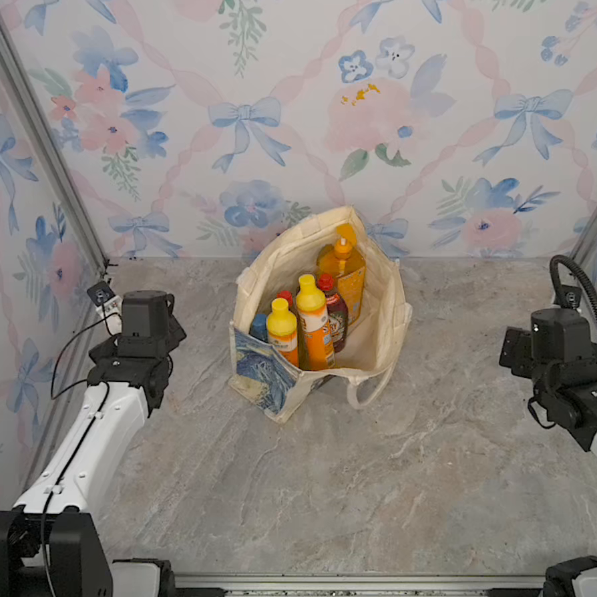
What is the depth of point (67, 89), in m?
0.938
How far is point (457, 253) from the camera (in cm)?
126.4
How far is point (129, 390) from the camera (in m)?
0.569
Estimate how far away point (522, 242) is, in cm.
124.0
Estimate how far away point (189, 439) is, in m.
0.940
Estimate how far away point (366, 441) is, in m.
0.941
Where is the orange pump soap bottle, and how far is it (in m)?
(346, 266), 1.000 m
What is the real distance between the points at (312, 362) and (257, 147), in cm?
46.3
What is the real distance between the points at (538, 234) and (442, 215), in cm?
24.8
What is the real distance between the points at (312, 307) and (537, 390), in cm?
40.2
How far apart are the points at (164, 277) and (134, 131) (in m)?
0.344
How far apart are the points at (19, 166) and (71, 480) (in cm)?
71.7
